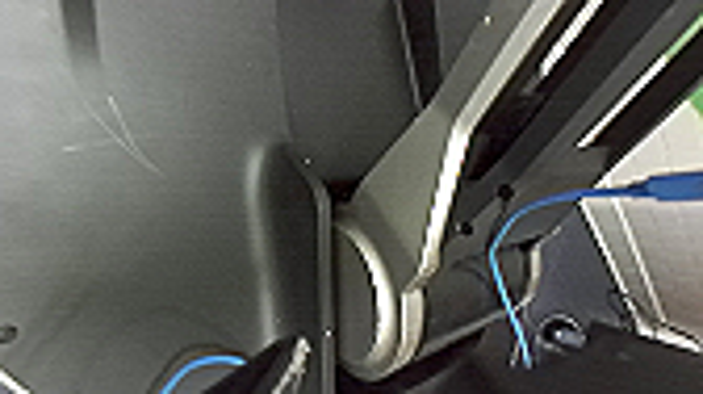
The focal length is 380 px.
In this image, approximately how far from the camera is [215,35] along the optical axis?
10.62 inches

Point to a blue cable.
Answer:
[491, 253]

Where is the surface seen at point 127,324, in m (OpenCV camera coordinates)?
(-0.132, 0.071, 0.226)

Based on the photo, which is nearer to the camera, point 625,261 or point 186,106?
point 186,106

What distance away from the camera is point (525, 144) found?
22.5cm

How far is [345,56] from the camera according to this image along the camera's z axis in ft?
1.259

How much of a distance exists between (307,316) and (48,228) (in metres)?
0.167

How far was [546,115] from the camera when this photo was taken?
0.722ft

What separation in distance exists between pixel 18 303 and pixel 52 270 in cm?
2.1

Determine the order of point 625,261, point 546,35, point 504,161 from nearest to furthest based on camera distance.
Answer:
point 546,35, point 504,161, point 625,261

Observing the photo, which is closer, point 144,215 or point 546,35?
point 546,35

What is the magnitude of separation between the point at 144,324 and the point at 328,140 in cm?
21.5

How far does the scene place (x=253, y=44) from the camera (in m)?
0.288

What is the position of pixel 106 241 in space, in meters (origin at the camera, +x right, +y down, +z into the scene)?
(-0.144, 0.020, 0.224)

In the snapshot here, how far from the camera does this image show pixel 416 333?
24.9 centimetres

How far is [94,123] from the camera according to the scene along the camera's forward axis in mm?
224

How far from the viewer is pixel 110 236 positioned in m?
0.226

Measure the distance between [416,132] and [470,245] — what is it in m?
0.084
